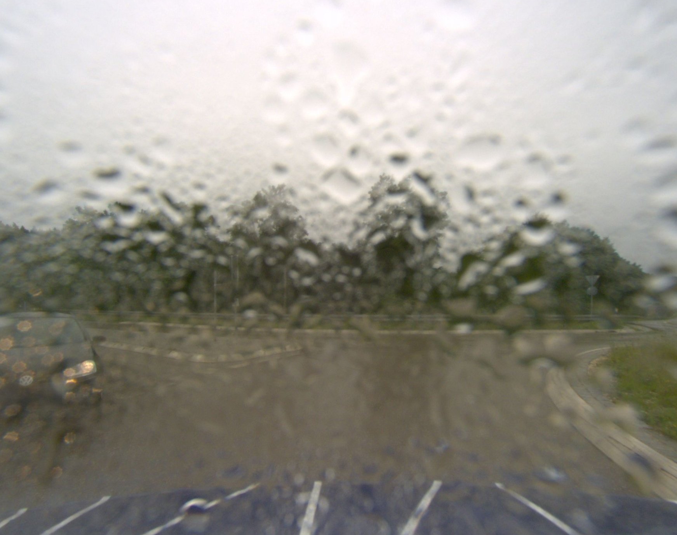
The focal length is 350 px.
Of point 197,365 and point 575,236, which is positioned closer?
point 197,365

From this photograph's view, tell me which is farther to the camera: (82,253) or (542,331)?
(82,253)

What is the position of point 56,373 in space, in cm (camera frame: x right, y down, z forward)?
(-360, 134, 419)

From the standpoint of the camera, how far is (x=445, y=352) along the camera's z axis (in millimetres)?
12027

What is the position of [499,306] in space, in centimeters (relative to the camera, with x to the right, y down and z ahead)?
(1141, 288, 2577)

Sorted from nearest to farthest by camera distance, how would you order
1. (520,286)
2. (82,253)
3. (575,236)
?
(520,286) → (82,253) → (575,236)

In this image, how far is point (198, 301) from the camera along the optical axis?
36729 millimetres

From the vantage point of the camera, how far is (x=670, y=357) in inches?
298

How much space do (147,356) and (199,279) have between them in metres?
28.1

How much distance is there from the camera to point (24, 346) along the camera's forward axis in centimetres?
517

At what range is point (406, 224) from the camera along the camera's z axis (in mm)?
30477

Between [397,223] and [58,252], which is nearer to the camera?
[397,223]

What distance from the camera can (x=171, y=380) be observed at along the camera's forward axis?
7337mm

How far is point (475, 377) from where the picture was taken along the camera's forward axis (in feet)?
26.3

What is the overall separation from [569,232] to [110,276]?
53.8 metres

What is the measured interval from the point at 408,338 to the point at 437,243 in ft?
38.3

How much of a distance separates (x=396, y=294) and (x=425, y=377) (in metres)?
22.6

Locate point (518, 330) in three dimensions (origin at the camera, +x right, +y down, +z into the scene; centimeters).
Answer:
(1011, 359, 2032)

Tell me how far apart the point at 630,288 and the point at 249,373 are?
89.2 metres

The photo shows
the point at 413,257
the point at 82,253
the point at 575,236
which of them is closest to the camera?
the point at 413,257

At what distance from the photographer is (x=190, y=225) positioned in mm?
35802

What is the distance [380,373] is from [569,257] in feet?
145

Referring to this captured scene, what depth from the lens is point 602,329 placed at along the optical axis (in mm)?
22602
